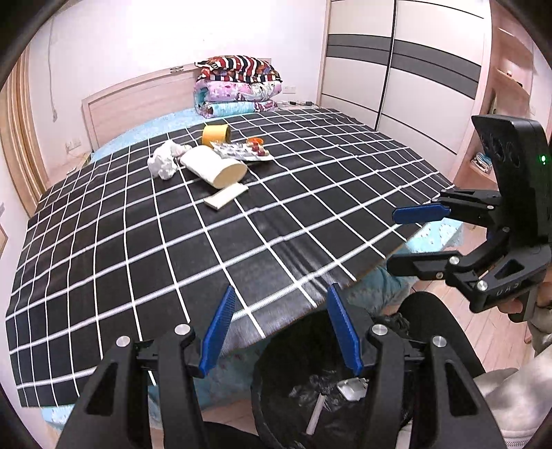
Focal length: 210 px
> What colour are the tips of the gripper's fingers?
The tips of the gripper's fingers are blue.
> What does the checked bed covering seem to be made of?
Woven fabric
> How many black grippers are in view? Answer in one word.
Two
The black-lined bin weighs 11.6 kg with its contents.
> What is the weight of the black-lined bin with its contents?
11.6 kg
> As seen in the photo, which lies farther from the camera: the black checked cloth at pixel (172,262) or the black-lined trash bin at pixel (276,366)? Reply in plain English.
It would be the black-lined trash bin.
